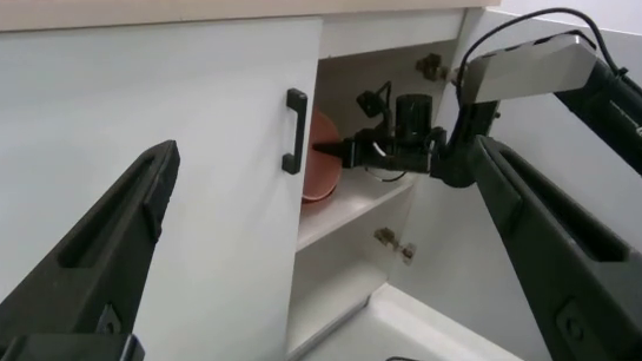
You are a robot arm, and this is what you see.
[request] 200 cm: is the surface at (308, 342) farther than that from the camera? Reply YES or NO.
[reply] NO
[request] Depth-wise, which is further back, the surface at (19, 107) or the surface at (470, 12)?
[reply] The surface at (470, 12) is farther.
[request] Range to the surface at (68, 116)? (Unit: centimeters)
[reply] Estimated at 25.9 cm.
[request] What is the depth value of the surface at (279, 204)? (Unit: centimeters)
[reply] I'd say 47.3 cm.
